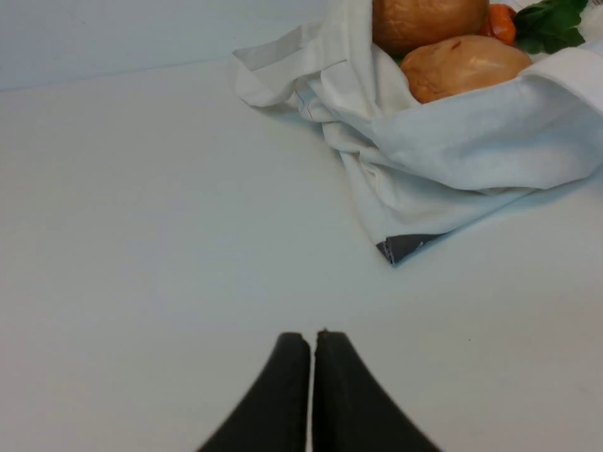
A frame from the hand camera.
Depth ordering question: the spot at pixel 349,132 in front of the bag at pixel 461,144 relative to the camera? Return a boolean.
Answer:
False
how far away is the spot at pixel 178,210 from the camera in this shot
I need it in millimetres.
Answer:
Roughly 370 mm.
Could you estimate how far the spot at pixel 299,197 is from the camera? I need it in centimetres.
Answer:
Approximately 37 cm.
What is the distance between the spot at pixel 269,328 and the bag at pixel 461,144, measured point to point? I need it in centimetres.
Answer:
Roughly 14 cm in a straight line.
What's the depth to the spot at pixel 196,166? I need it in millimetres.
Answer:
407 mm.
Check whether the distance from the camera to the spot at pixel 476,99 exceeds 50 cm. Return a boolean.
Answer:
False
